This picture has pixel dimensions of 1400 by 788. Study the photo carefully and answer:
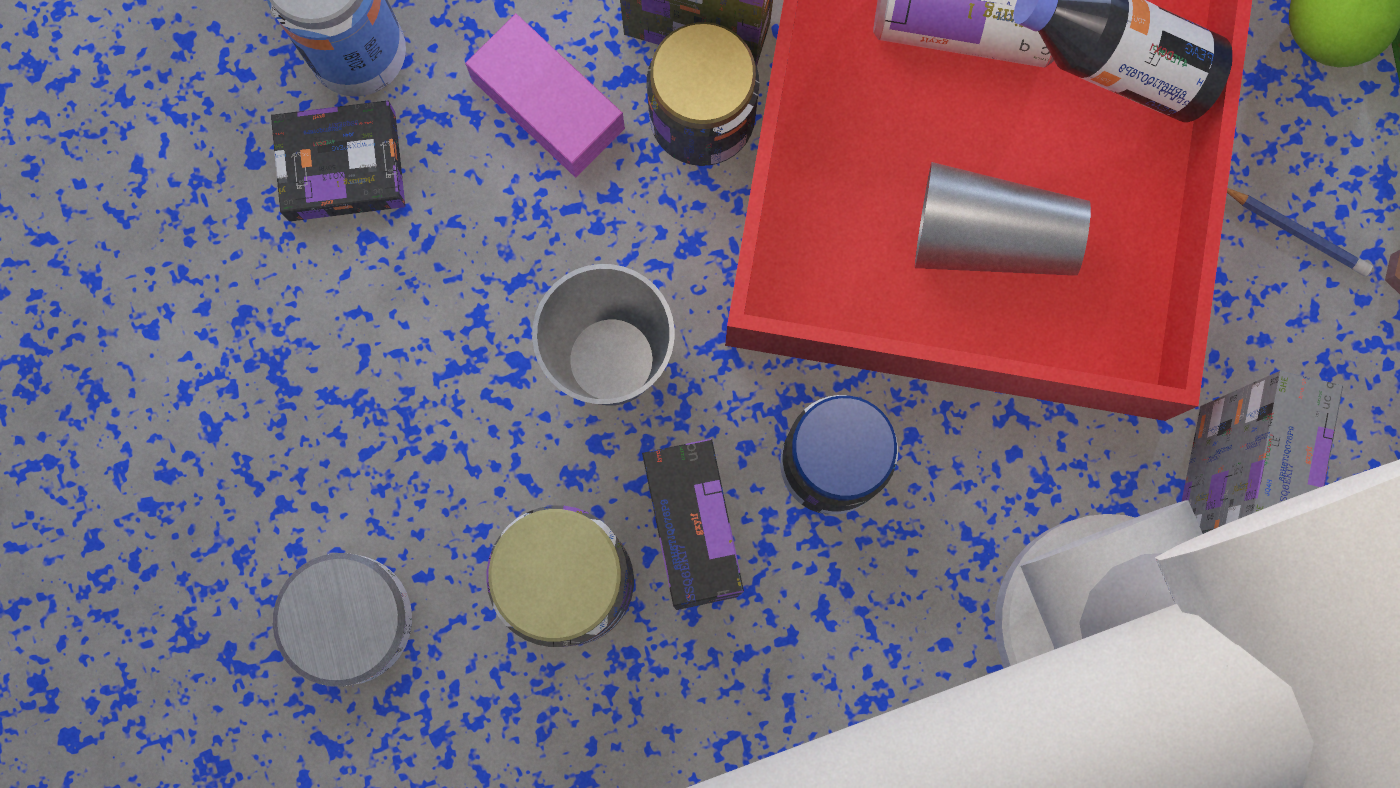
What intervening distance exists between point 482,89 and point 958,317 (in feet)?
1.19

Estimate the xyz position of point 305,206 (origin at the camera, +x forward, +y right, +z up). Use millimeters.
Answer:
(1123, -263, 125)

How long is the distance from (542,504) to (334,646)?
16.2 centimetres

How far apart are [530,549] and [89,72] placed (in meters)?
0.48

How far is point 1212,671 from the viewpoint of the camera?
1.784ft

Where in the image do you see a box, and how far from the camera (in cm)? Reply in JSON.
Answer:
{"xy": [693, 524], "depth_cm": 94.8}

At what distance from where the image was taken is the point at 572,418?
1.13 meters

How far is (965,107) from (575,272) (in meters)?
0.31

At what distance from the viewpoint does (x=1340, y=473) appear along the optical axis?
112.7cm

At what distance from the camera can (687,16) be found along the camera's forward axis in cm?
109.6

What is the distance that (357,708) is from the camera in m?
1.10

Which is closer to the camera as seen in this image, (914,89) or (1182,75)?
(1182,75)

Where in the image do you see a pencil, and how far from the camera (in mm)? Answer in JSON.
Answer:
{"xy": [1302, 233], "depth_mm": 1142}

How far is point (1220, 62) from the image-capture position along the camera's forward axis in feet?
3.53

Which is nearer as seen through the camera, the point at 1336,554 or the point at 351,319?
the point at 1336,554

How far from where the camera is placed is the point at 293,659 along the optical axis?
1.07m

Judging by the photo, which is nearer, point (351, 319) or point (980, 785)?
point (980, 785)

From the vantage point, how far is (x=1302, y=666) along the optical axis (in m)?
0.53

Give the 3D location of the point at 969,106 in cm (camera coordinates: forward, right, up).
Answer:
(115.9, 18.5, 19.8)
